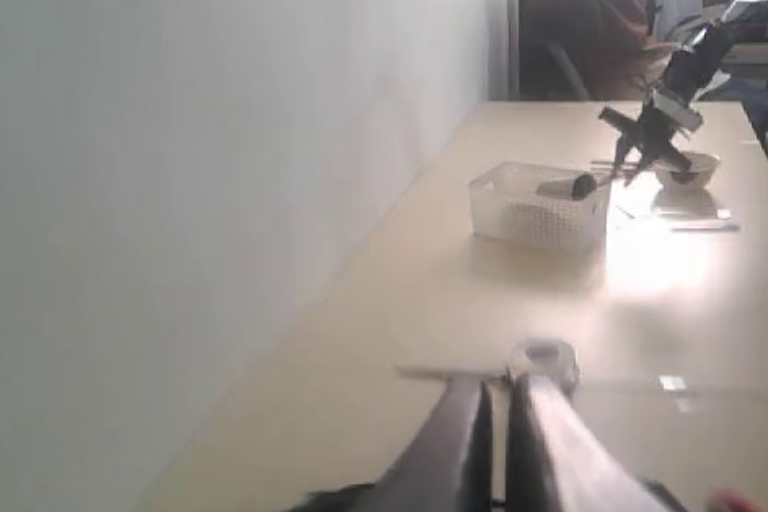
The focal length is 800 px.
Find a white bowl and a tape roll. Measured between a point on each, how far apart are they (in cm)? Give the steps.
White bowl: at (703, 162), depth ≈ 129.0 cm
Tape roll: at (550, 357), depth ≈ 79.8 cm
Gap in the image plane ≈ 37.0 cm
Depth gap = 129.0 - 79.8 = 49.2 cm
Total distance = sqrt(gap in the image plane^2 + depth gap^2) = sqrt(37.0^2 + 49.2^2) = 61.6 cm
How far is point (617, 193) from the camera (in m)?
1.290
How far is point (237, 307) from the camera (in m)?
0.803
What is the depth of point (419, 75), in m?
1.372
